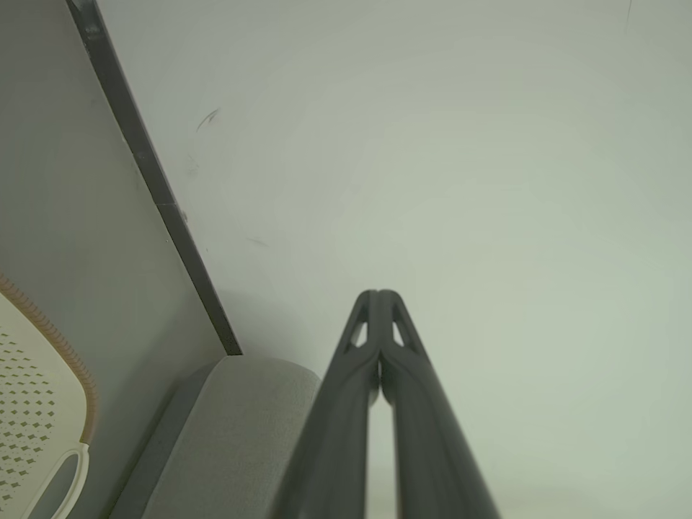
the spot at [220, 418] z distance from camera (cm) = 71.9
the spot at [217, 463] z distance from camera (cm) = 63.4
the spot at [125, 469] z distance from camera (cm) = 65.4
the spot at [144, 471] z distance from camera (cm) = 65.4
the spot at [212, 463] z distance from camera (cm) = 63.7
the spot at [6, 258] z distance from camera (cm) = 48.7
